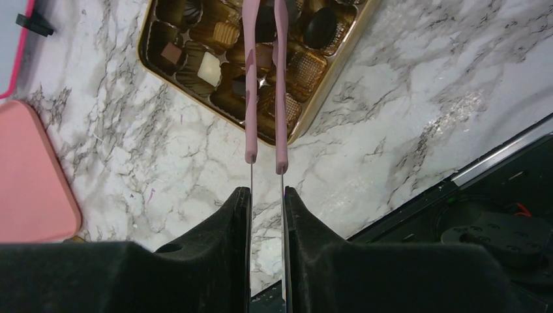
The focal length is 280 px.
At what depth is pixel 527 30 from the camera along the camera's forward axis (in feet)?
0.744

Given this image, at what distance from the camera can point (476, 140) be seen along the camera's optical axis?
0.255m

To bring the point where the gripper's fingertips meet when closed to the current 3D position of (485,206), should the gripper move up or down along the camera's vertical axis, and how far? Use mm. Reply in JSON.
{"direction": "down", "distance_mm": 22}

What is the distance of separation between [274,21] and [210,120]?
0.181 meters

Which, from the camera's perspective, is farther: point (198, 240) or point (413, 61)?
point (413, 61)

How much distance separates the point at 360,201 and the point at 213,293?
25.0 cm

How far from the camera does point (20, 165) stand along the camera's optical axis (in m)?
0.450

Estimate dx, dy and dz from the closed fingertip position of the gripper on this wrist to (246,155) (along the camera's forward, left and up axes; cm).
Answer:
(-0.2, 1.1, 2.0)

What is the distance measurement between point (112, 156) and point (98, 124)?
0.047 metres

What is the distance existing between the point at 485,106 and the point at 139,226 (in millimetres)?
439

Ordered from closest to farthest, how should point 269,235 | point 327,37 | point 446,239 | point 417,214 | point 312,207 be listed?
point 446,239
point 327,37
point 417,214
point 312,207
point 269,235

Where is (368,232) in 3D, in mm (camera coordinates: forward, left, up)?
(305, -98, -80)

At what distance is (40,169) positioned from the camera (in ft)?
1.436

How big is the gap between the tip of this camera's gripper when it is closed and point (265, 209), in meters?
0.193

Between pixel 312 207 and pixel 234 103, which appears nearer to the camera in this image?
pixel 234 103

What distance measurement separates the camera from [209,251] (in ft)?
0.230

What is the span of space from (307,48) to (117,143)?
0.285m

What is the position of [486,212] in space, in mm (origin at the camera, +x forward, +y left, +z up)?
(216, -161, -42)

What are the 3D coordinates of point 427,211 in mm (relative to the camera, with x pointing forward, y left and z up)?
(280, -148, -53)

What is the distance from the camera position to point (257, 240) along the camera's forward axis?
350mm

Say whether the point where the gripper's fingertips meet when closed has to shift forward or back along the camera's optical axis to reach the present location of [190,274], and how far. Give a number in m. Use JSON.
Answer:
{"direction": "back", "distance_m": 0.095}

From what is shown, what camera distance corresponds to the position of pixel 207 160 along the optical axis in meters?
0.346

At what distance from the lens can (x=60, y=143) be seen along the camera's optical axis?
0.417 meters

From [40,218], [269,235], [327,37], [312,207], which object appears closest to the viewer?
[327,37]

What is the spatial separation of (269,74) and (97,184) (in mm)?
318

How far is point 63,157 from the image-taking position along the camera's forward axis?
42.1cm

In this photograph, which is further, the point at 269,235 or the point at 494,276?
the point at 269,235
